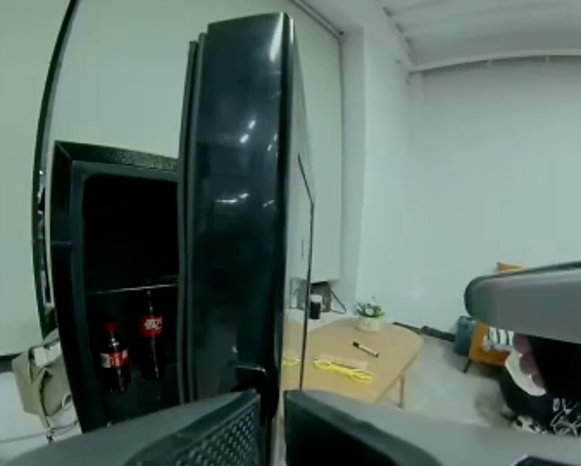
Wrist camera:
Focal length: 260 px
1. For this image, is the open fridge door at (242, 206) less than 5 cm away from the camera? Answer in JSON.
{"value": false}
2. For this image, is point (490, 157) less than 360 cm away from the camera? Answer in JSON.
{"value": true}
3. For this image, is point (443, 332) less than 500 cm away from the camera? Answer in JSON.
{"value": true}
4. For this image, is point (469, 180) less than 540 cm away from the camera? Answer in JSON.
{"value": true}
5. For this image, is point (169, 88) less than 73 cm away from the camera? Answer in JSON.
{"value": false}
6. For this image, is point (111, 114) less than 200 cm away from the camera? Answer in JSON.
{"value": true}
